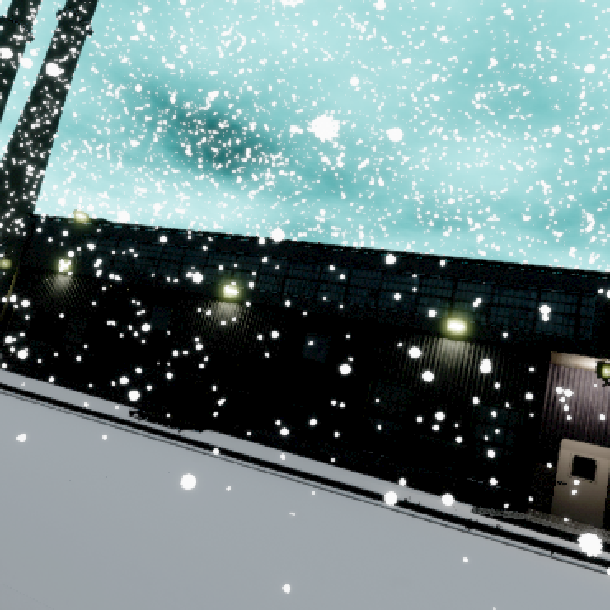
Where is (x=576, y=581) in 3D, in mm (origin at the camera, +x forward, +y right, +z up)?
(10235, 5239, -5349)

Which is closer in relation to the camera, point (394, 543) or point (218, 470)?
point (394, 543)

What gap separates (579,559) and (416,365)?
7.46 m

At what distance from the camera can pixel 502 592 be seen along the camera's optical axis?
317 inches

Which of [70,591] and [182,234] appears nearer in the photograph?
[70,591]

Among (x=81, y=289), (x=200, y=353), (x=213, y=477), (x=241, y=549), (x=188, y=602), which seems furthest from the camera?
(x=81, y=289)

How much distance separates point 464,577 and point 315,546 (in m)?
2.45

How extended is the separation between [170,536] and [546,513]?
14.6 meters

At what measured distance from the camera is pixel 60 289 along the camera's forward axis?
25.2 meters

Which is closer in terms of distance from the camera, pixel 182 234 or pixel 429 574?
pixel 429 574

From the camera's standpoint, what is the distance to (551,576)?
1011cm

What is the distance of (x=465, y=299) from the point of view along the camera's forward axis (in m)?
18.2

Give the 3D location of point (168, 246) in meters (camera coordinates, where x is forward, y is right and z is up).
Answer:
(23.64, -6.12, 2.61)

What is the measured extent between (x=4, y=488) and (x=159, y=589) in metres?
3.39

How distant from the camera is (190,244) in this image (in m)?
23.0

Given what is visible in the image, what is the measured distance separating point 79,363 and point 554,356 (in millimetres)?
19301

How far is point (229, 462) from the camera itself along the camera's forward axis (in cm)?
1482

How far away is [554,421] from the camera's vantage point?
706 inches

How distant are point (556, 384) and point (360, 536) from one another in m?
11.7

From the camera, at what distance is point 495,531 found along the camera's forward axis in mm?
12031

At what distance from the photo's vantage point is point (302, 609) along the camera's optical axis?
544 cm

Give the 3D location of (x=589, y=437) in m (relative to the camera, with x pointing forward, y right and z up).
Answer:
(17.45, 9.36, -4.39)

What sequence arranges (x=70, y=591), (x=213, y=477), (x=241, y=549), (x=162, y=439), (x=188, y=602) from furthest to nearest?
(x=162, y=439)
(x=213, y=477)
(x=241, y=549)
(x=188, y=602)
(x=70, y=591)
